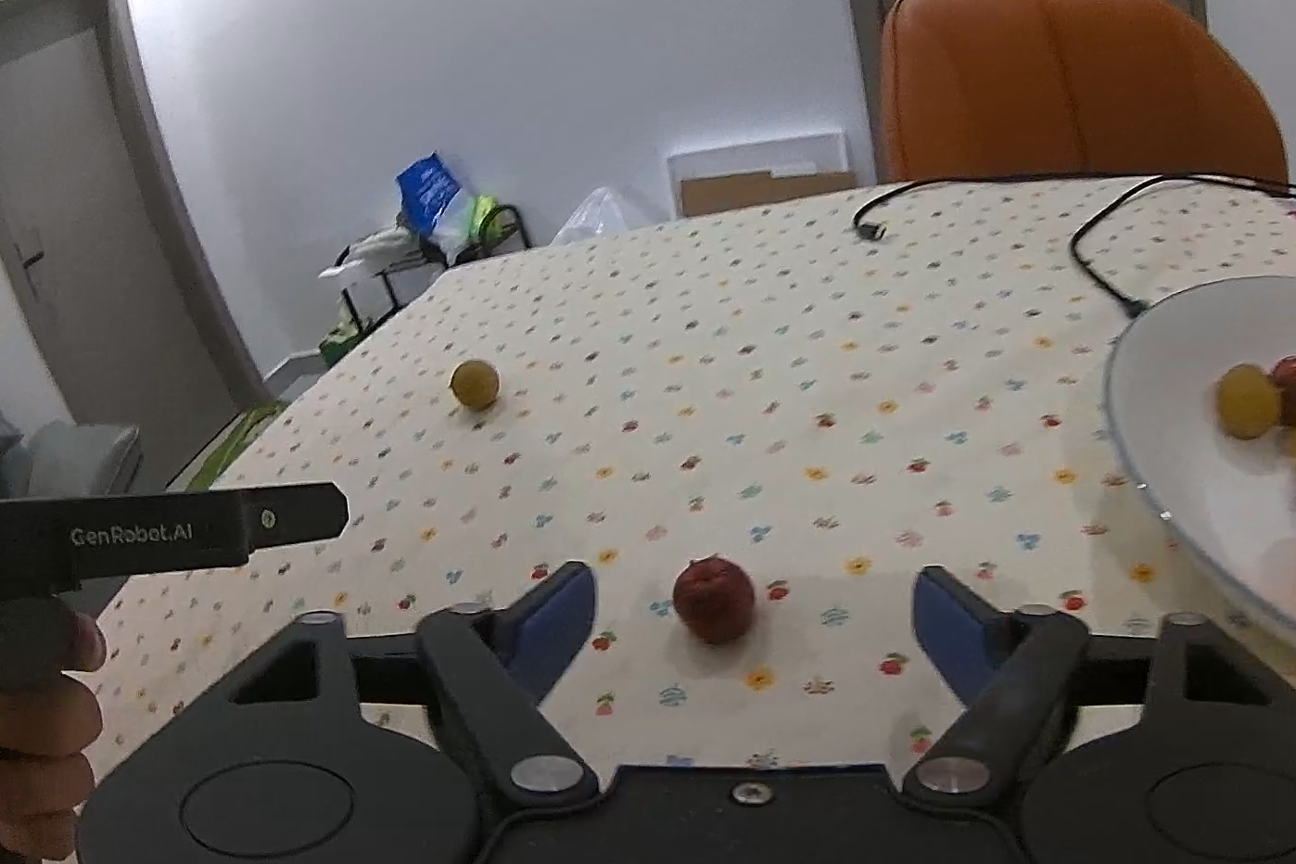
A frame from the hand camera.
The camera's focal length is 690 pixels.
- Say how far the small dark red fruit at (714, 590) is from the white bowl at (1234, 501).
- 16.9 cm
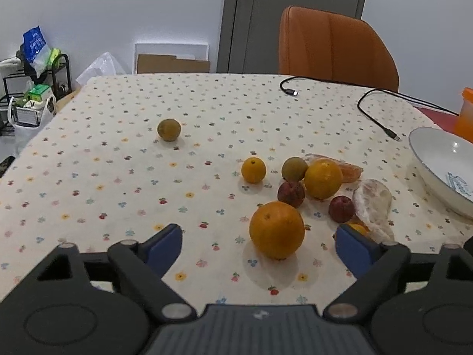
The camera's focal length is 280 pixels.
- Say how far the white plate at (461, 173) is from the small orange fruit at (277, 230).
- 33.8 cm
